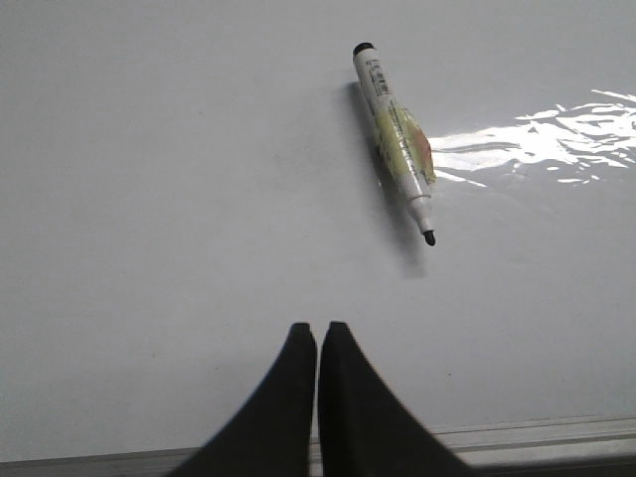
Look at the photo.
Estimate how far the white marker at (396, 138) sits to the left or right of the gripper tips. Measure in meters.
0.05 m right
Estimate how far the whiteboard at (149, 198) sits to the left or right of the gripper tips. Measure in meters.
0.10 m left
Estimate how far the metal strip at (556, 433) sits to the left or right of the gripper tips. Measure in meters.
0.11 m right
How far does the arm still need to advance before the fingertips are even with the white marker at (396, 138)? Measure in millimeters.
169 mm
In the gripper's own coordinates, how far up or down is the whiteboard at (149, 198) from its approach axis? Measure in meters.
0.02 m down
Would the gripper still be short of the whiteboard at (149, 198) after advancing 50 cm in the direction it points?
no
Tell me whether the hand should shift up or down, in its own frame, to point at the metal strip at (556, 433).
down
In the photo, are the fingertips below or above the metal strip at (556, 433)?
above
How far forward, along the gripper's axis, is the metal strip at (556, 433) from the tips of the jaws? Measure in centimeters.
8 cm
